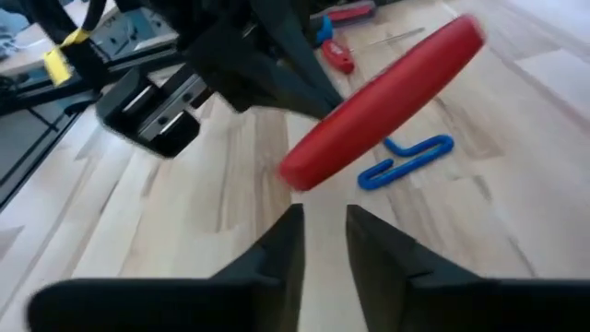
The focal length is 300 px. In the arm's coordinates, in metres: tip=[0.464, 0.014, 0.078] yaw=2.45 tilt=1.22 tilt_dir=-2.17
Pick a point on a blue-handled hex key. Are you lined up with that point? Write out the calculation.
Blue-handled hex key: pixel (375, 178)
Going straight down, the gripper lands at: (357, 309)
Error right in the picture ≈ 0.027 m
Error up in the picture ≈ 0.090 m
Picture right, in the arm's axes = (cos(yaw), sin(yaw)) = (cos(2.45), sin(2.45)) = (-0.770, 0.638)
Picture up, in the arm's axes = (-sin(yaw), cos(yaw)) = (-0.638, -0.770)
Move = error right · picture right + error up · picture up = 0.027 · (-0.770, 0.638) + 0.090 · (-0.638, -0.770) = (-0.078, -0.052) m
New position = tip + move = (0.464, 0.014) + (-0.078, -0.052) = (0.386, -0.038) m
Length of the move = √((-0.078)² + (-0.052)²) = 0.094 m
Lined up (within 0.02 m)? 0.094 ≥ 0.02, so no
